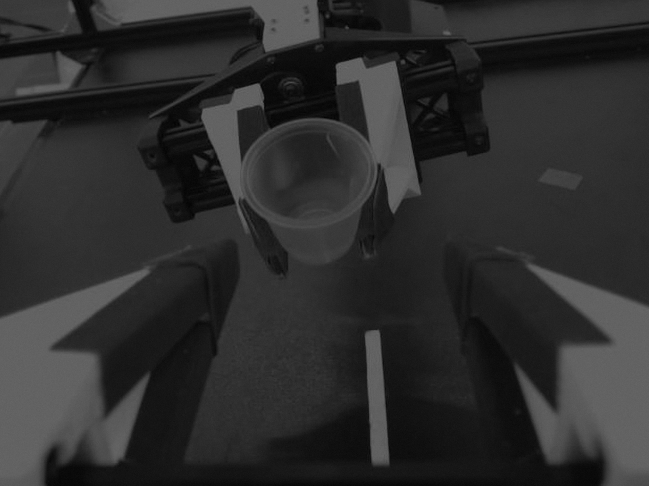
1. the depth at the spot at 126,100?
26.9 inches
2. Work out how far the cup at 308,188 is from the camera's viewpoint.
10.1 inches
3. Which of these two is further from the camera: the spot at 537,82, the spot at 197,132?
the spot at 537,82
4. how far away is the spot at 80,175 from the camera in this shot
23.1 inches
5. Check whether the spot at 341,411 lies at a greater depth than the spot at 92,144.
no
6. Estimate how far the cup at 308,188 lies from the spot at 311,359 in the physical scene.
6.4 inches
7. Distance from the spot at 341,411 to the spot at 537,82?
15.5 inches
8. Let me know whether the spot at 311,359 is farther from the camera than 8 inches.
yes
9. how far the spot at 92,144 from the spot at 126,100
3.1 inches
